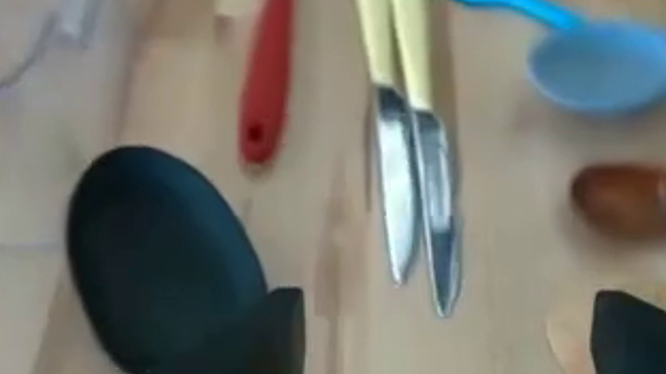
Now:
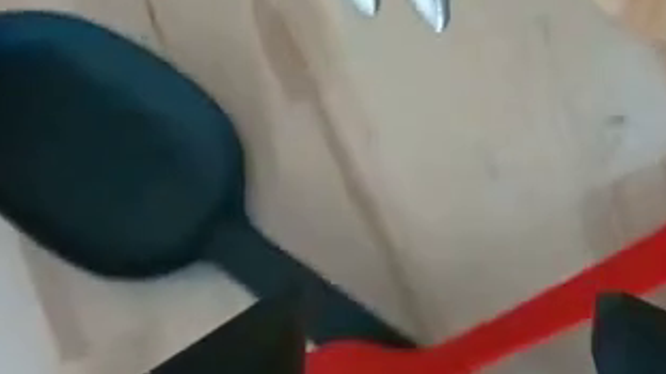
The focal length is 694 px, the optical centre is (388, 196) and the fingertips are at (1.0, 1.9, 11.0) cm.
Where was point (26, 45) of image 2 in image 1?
[160, 181]
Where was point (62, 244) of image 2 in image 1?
[94, 323]
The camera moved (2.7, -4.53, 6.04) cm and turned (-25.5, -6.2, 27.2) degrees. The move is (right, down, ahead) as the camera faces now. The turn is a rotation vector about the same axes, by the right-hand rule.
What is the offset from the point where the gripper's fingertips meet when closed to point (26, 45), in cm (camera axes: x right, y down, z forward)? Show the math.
Match in image 1: (160, 181)
Lens distortion: small
Without the rotation = (160, 181) rotated by (25.5, 6.2, -27.2) degrees = (169, -35)
Disparity in x = 169 - 26 = 143 px
Pixels from centre = 169 - 388 = -219 px
Depth = (focal length * move right - pixels from centre * move ahead) / disparity = (694 * 2.7 - (-219) * 6.04) / 143 = (1873.8 - (-1322.76)) / 143 = 3196.56 / 143 = 22.4 cm
Right of the camera = (x - centre x) * depth / focal length = (26 - 388) * 22.4 / 694 = -11.7 cm
Down from the camera = (y - centre y) * depth / focal length = (45 - 196) * 22.4 / 694 = -4.9 cm
From the fingertips = (right, down, depth) - fingertips = (-11.7, -4.9, 22.4) - (1.0, 1.9, 11.0) = (-12.7, -6.8, 11.4) cm
Between the fingers? no
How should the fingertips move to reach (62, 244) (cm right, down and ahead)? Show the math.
Match in image 1: (94, 323)
Lens distortion: small
Without the rotation = (94, 323) rotated by (25.5, 6.2, -27.2) degrees = (196, 120)
Disparity in x = 196 - 62 = 134 px
Pixels from centre = 196 - 388 = -192 px
Depth = (focal length * move right - pixels from centre * move ahead) / disparity = (694 * 2.7 - (-192) * 6.04) / 134 = (1873.8 - (-1159.68)) / 134 = 3033.48 / 134 = 22.6 cm
Right of the camera = (x - centre x) * depth / focal length = (62 - 388) * 22.6 / 694 = -10.6 cm
Down from the camera = (y - centre y) * depth / focal length = (244 - 196) * 22.6 / 694 = 1.6 cm
From the fingertips = (right, down, depth) - fingertips = (-10.6, 1.6, 22.6) - (1.0, 1.9, 11.0) = (-11.6, -0.3, 11.6) cm
Between the fingers? no
